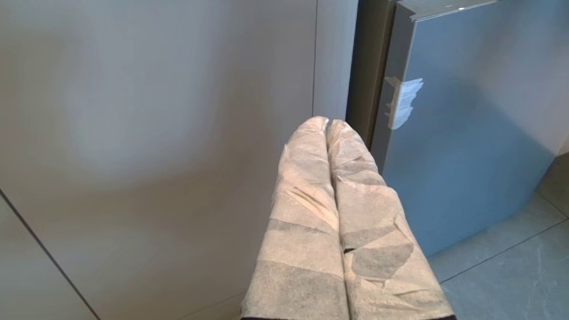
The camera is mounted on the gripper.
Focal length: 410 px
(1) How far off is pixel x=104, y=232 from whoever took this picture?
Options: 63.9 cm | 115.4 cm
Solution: 63.9 cm
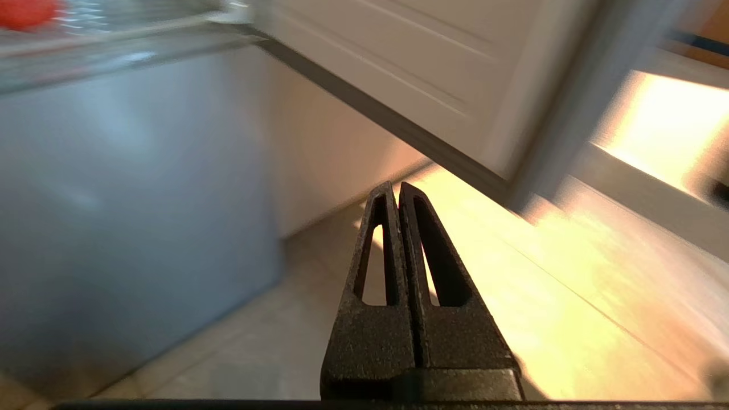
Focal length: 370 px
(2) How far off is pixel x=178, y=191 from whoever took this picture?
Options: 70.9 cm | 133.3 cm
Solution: 70.9 cm
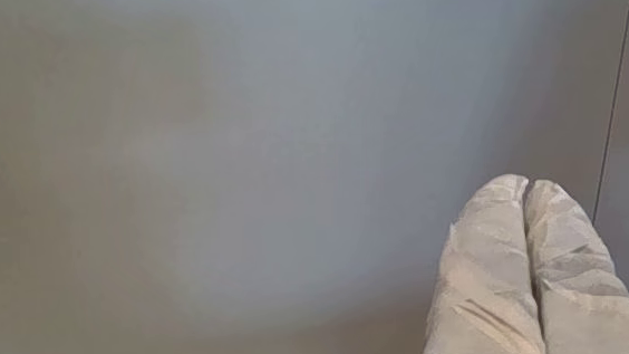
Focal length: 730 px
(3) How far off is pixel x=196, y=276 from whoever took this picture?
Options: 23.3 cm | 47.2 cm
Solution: 47.2 cm
